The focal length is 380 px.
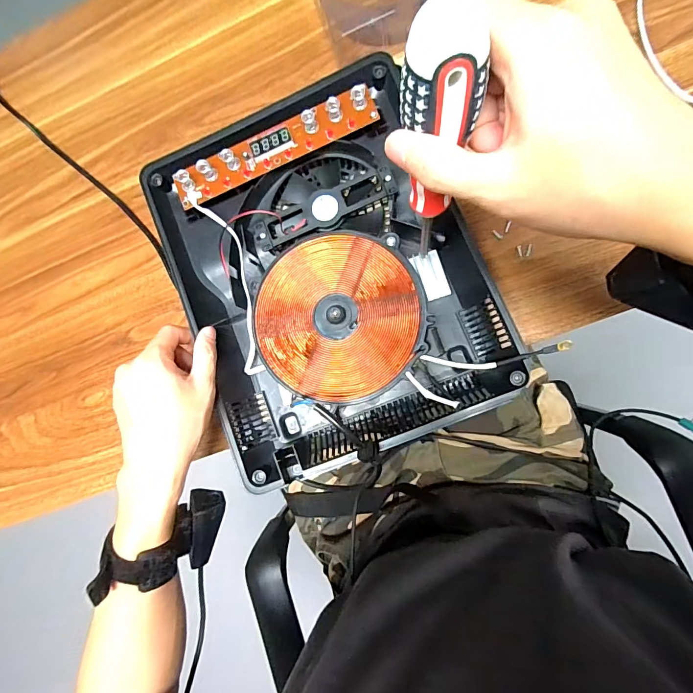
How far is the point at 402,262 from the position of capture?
13.60 inches

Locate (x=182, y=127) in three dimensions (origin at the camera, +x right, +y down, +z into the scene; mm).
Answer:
(-195, -261, 458)

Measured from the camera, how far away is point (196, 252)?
15.83 inches

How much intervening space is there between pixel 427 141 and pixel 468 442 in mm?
446

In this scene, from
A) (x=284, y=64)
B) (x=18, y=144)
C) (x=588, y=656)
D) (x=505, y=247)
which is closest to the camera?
(x=588, y=656)

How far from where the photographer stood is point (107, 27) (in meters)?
0.487

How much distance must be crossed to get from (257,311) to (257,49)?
326 millimetres

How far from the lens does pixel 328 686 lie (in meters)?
0.260

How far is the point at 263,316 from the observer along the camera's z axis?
0.359m

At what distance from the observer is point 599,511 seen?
0.469 meters

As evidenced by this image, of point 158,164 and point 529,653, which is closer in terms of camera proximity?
point 529,653

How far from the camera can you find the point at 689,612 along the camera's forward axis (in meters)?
0.286

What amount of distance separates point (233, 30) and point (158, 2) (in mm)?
116

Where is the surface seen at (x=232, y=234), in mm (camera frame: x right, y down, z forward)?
(-108, -106, 366)

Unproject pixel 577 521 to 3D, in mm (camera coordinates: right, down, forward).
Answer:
(277, 209, 460)

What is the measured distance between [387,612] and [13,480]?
1.535 feet

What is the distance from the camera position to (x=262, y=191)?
0.389 meters

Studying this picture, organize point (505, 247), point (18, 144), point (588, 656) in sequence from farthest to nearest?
point (18, 144) → point (505, 247) → point (588, 656)

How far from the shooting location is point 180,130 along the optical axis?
457 millimetres

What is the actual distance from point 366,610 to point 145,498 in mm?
206

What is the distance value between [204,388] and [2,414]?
1.113 ft

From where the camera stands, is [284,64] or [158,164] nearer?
[158,164]

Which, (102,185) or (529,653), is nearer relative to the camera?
(529,653)
